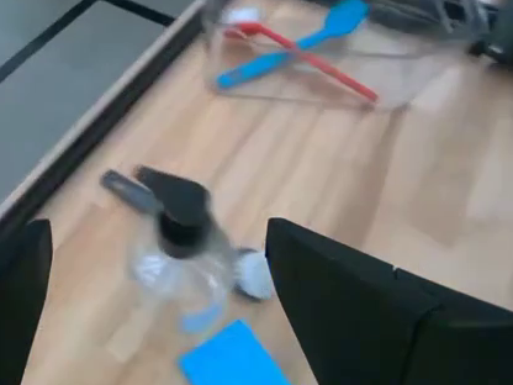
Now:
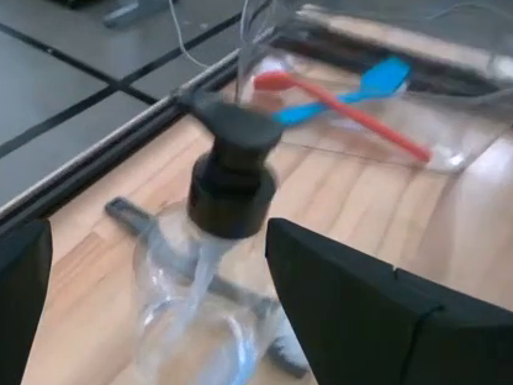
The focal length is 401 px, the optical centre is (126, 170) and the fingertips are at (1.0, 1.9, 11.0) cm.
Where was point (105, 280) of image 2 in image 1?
[108, 243]
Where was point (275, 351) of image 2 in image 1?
[237, 288]
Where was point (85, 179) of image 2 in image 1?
[76, 159]
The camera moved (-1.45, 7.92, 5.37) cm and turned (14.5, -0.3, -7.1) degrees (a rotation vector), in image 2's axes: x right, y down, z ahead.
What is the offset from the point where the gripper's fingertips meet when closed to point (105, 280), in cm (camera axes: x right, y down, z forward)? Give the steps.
Match in image 1: (108, 243)
Lens distortion: small
With the camera's turn undone = (108, 243) rotated by (-14.5, 0.3, 7.1) degrees = (92, 352)
Parallax in y = 352 - 280 = 72 px
Pixels from centre = 352 - 170 = 182 px
Depth = (focal length · move down - pixels from centre · move ahead) / parallax = (401 · 7.92 - 182 · 5.37) / 72 = (3175.92 - 977.34) / 72 = 2198.58 / 72 = 30.5 cm
Right of the camera = (x - centre x) · depth / focal length = (105 - 126) · 30.5 / 401 = -1.6 cm
Down from the camera = (y - centre y) · depth / focal length = (280 - 170) · 30.5 / 401 = 8.4 cm
From the fingertips = (right, down, depth) - fingertips = (-1.6, 8.4, 30.5) - (1.0, 1.9, 11.0) = (-2.6, 6.5, 19.5) cm
Would closing now pinch that exact spot? no
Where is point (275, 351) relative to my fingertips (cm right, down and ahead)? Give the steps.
Match in image 1: (237, 288)
Lens distortion: small
With the camera's turn undone = (237, 288) rotated by (-14.5, 0.3, 7.1) degrees = (229, 425)
Parallax in y = 425 - 351 = 74 px
Pixels from centre = 425 - 170 = 255 px
Depth = (focal length · move down - pixels from centre · move ahead) / parallax = (401 · 7.92 - 255 · 5.37) / 74 = (3175.92 - 1369.35) / 74 = 1806.57 / 74 = 24.4 cm
Right of the camera ≈ 9.2 cm
Down from the camera ≈ 11.2 cm
From the fingertips = (right, down, depth) - fingertips = (9.2, 11.2, 24.4) - (1.0, 1.9, 11.0) = (8.2, 9.3, 13.4) cm
Would closing now pinch that exact spot? no
